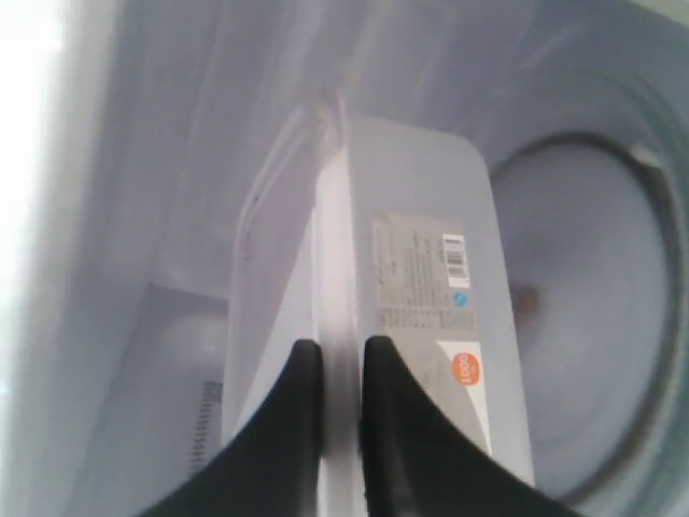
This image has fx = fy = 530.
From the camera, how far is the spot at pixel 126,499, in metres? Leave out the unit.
0.283
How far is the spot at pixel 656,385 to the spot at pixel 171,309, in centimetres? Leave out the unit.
31.8
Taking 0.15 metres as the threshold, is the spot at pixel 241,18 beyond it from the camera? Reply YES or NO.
YES.
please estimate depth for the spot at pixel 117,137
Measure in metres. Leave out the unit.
0.330
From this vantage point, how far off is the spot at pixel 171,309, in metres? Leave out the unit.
0.393
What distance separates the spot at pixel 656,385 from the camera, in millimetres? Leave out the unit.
169
